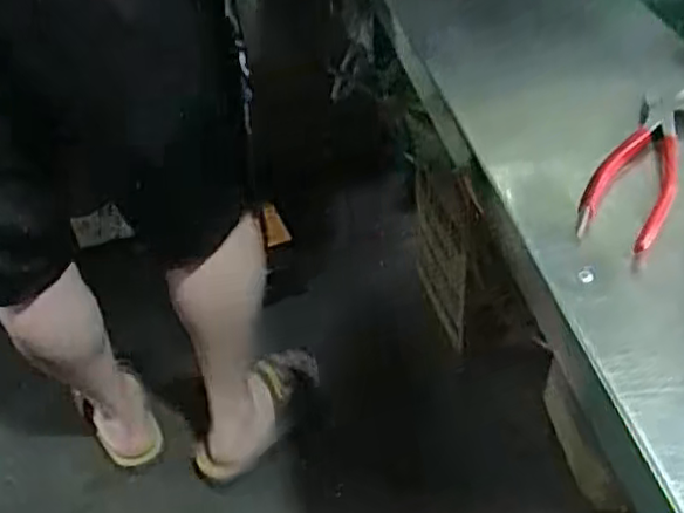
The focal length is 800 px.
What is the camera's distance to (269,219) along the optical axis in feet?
4.639

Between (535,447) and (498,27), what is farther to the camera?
(498,27)

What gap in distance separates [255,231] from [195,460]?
16.36 inches

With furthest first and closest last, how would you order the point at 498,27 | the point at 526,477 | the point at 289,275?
the point at 289,275, the point at 498,27, the point at 526,477

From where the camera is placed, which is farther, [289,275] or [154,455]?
[289,275]

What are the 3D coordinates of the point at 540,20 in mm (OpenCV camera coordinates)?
(307, -365, 1229)

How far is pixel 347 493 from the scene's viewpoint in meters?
1.205

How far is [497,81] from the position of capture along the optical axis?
1428 millimetres

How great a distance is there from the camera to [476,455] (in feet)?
3.889

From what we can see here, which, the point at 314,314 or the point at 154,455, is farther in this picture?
the point at 314,314

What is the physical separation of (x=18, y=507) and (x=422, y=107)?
0.929 m

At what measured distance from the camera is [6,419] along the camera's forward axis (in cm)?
123.3

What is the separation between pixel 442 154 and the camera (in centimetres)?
143.7

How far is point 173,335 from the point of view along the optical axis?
1.162 m

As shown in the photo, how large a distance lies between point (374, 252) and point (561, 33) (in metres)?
0.537

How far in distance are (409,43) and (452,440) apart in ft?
2.191

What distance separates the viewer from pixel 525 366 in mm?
1186

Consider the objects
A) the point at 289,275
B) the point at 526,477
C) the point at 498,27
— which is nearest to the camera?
the point at 526,477

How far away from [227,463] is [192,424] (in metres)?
0.081

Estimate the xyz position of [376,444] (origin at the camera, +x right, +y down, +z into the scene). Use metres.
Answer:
(0.052, 0.286, 1.215)

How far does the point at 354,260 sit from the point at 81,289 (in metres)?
0.671

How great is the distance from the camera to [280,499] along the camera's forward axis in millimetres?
1214

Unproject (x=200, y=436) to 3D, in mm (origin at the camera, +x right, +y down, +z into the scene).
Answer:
(-216, 275, 1222)
